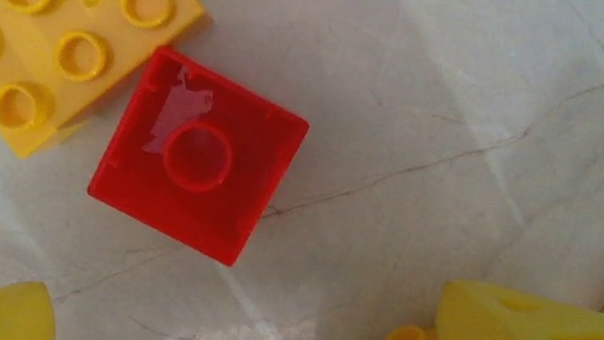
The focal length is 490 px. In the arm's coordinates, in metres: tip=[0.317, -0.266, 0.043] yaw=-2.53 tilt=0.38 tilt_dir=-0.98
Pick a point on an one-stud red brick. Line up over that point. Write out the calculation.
One-stud red brick: pixel (200, 153)
Where the gripper would land: (243, 263)
Gap right in the image ≈ -0.008 m
Gap up in the image ≈ 0.030 m
Image right, in the arm's axes = (cos(yaw), sin(yaw)) = (cos(-2.53), sin(-2.53)) = (-0.819, -0.574)
Image up, in the arm's axes = (-sin(yaw), cos(yaw)) = (0.574, -0.819)
Move = gap right × image right + gap up × image up = -0.008 × (-0.819, -0.574) + 0.030 × (0.574, -0.819) = (0.024, -0.020) m
New position = tip + move = (0.317, -0.266) + (0.024, -0.020) = (0.341, -0.286) m
Length of the move = √(0.024² + (-0.020)²) = 0.031 m
Lined up to begin with (within 0.02 m)? 0.031 ≥ 0.02, so no
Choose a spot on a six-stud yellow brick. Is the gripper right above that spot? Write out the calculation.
Six-stud yellow brick: pixel (57, 12)
Where the gripper would land: (243, 263)
Gap right in the image ≈ -0.035 m
Gap up in the image ≈ 0.056 m
Image right, in the arm's axes = (cos(yaw), sin(yaw)) = (cos(-2.53), sin(-2.53)) = (-0.819, -0.574)
Image up, in the arm's axes = (-sin(yaw), cos(yaw)) = (0.574, -0.819)
Move = gap right × image right + gap up × image up = -0.035 × (-0.819, -0.574) + 0.056 × (0.574, -0.819) = (0.061, -0.026) m
New position = tip + move = (0.317, -0.266) + (0.061, -0.026) = (0.378, -0.292) m
Length of the move = √(0.061² + (-0.026)²) = 0.066 m
Lined up (within 0.02 m)? 0.066 ≥ 0.02, so no
